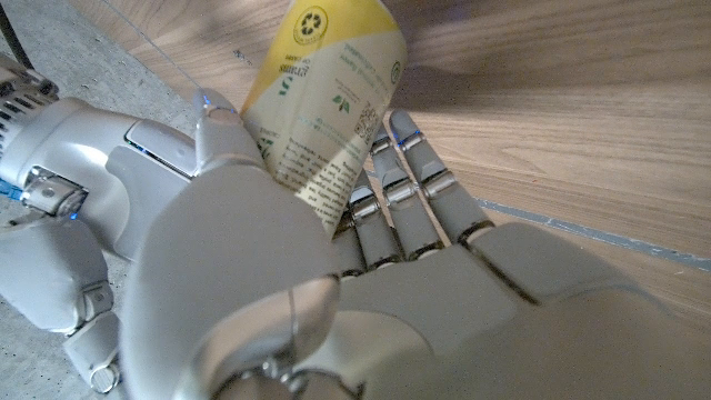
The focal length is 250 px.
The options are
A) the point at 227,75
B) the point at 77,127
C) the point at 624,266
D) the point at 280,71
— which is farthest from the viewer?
the point at 227,75

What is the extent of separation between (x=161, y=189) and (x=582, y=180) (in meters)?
0.303

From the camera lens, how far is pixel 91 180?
0.157 m

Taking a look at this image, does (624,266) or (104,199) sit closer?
(104,199)

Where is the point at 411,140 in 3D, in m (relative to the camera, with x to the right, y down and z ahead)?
(0.031, -0.031, 0.125)

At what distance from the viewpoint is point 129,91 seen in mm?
573

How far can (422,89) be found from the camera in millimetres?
194

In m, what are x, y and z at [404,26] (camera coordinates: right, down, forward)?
(0.035, -0.106, 0.158)

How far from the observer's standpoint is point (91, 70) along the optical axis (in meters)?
0.525

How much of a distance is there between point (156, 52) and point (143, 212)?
17.71 inches

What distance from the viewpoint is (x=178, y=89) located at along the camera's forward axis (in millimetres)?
590

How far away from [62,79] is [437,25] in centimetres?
74.1

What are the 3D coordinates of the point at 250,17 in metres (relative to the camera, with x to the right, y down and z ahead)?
(-0.093, -0.162, 0.230)

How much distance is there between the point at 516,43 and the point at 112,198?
0.254 metres

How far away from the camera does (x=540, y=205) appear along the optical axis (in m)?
0.237

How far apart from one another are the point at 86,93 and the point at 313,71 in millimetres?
720

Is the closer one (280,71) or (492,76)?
(280,71)

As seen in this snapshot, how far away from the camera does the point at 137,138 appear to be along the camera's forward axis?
162 millimetres

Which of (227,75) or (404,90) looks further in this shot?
(227,75)

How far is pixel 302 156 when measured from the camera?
98 mm

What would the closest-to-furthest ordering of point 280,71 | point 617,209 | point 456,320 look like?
point 456,320
point 280,71
point 617,209

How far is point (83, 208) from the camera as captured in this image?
0.513 ft

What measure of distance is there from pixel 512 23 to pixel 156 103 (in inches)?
29.90
